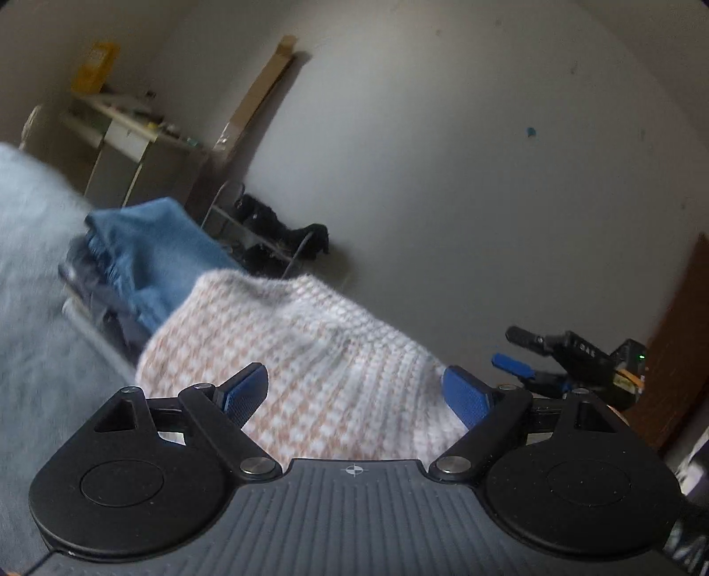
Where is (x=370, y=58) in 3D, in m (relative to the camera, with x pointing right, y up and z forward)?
(0.066, 1.143, 1.347)

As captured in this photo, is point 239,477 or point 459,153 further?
point 459,153

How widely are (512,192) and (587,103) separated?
2.370ft

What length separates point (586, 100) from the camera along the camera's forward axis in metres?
1.224

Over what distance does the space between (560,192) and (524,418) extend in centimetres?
173.2

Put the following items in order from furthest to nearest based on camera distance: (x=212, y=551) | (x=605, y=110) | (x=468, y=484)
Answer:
(x=605, y=110), (x=468, y=484), (x=212, y=551)

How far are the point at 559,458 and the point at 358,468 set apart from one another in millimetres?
46

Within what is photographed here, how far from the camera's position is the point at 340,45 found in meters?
1.341

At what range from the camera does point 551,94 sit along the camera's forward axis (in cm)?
125.9

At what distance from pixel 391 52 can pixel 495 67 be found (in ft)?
1.724

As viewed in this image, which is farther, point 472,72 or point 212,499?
point 472,72

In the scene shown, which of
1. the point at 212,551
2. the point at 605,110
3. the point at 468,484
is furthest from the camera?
the point at 605,110

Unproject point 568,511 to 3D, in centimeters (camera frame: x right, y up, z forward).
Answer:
(4.0, -4.2, 4.2)

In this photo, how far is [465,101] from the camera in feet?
4.418

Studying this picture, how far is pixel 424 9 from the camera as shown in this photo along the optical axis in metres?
1.225

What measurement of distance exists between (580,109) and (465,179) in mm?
810

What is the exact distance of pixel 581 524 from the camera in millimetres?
37

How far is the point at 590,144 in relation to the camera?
4.241 ft

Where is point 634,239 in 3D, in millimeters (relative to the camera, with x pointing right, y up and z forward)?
(1601, 289, 1384)

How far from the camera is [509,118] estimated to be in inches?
52.57

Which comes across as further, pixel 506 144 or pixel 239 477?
pixel 506 144

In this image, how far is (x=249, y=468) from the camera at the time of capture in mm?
63
